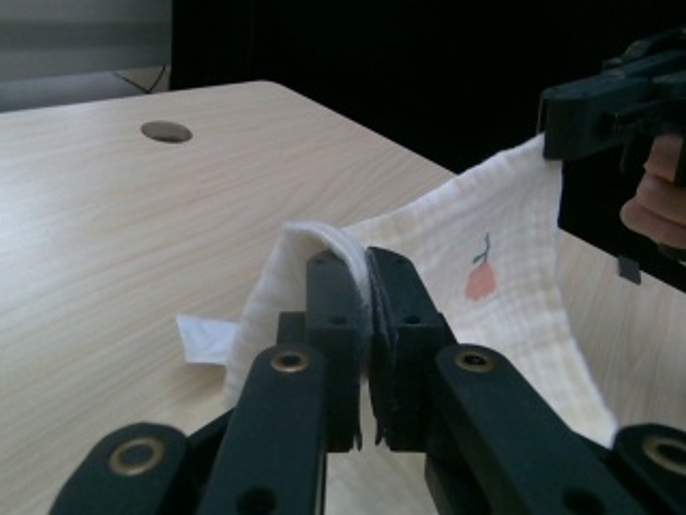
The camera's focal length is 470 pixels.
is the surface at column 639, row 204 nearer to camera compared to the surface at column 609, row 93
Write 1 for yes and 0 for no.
0
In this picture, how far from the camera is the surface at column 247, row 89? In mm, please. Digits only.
604
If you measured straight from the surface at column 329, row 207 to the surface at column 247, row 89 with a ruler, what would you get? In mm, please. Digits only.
274
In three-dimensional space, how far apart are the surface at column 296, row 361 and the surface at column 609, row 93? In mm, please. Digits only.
163
